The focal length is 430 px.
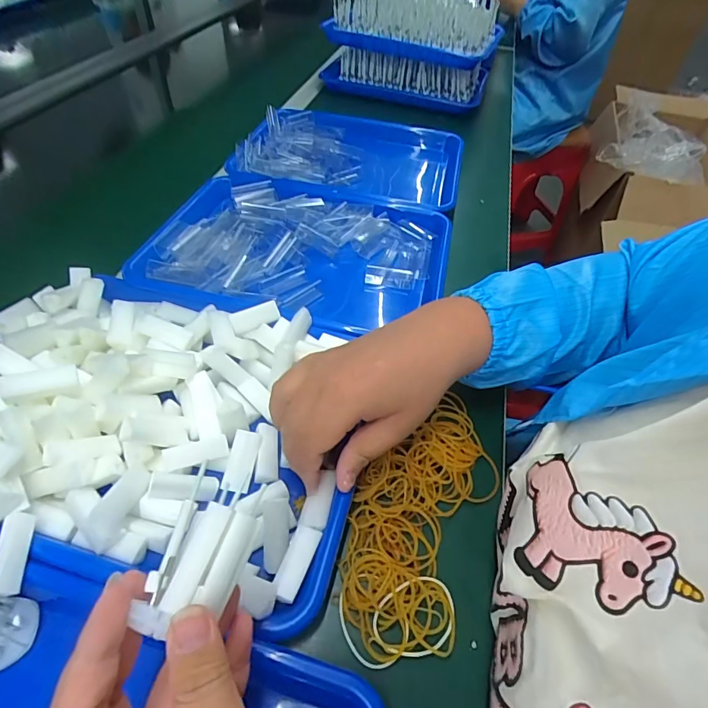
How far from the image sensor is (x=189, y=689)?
158mm

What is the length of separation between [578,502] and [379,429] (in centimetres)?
12.9

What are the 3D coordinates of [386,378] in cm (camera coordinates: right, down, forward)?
(2.1, 1.6, 28.1)

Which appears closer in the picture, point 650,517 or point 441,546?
point 650,517

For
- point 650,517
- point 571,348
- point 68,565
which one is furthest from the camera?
point 571,348

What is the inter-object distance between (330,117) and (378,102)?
19.6 centimetres

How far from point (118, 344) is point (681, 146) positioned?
1.414 metres

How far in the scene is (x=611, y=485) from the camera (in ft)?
0.668

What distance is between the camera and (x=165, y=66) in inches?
71.11

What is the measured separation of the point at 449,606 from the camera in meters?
0.286

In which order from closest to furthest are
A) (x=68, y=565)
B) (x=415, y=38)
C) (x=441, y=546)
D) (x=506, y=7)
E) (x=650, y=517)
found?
(x=650, y=517)
(x=68, y=565)
(x=441, y=546)
(x=415, y=38)
(x=506, y=7)

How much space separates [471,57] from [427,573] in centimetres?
88.5

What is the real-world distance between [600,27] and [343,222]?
1199 millimetres

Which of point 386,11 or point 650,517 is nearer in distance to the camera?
point 650,517

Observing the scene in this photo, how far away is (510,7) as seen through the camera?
1230 mm

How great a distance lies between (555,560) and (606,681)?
0.049 m

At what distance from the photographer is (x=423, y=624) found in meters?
0.281

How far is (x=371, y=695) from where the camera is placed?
0.237 metres

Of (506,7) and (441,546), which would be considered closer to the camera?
(441,546)

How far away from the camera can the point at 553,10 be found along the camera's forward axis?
115.5cm

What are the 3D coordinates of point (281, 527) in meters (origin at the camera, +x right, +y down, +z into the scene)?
(-0.052, 0.124, 0.307)

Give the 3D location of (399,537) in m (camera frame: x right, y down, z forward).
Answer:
(0.033, 0.134, 0.313)

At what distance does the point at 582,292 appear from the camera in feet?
1.147
